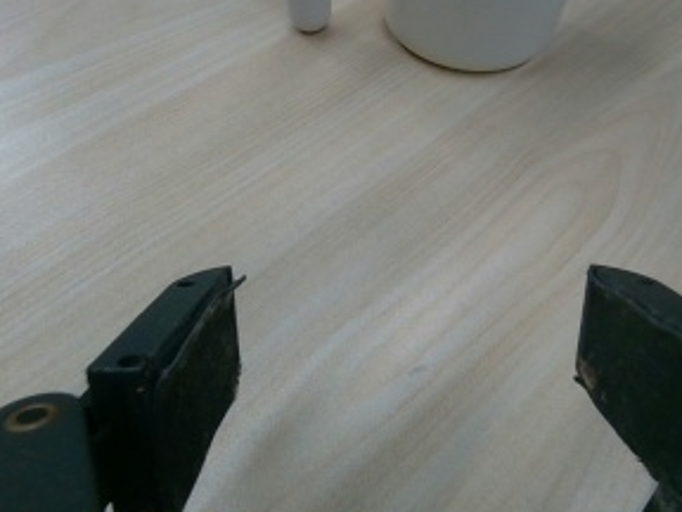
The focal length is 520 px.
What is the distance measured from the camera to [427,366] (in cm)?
13.4

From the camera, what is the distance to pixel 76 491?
5.3cm

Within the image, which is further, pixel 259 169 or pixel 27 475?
pixel 259 169

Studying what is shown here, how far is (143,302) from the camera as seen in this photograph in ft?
0.477

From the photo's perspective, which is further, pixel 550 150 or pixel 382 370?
pixel 550 150

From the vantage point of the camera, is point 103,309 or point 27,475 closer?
point 27,475

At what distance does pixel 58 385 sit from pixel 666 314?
0.134 metres

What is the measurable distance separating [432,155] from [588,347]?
10.2 centimetres

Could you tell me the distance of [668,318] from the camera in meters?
0.069

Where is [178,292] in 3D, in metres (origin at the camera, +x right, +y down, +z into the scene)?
(-0.027, 0.006, 0.088)

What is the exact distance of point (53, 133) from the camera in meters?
0.182

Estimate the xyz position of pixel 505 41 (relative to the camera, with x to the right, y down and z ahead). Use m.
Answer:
(0.061, -0.079, 0.187)

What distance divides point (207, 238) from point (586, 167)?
12.9 cm

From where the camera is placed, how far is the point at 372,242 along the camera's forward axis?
6.16 inches

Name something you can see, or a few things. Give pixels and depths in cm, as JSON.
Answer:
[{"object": "cup", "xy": [477, 22], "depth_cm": 18.1}, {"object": "toothbrush", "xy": [306, 5], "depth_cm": 20.1}]

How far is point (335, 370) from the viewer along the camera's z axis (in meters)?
0.134

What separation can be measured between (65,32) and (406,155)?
15.0cm

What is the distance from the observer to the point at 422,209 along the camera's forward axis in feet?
0.537
